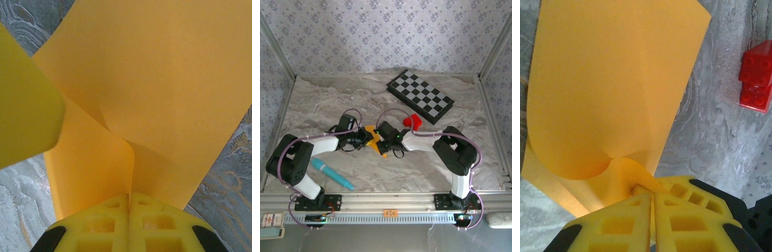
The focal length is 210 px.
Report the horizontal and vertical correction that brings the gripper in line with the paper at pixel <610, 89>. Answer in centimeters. Correction is 2.0 cm left and 4.5 cm up.
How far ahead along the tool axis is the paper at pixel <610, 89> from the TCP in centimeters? Approximately 2.9 cm.
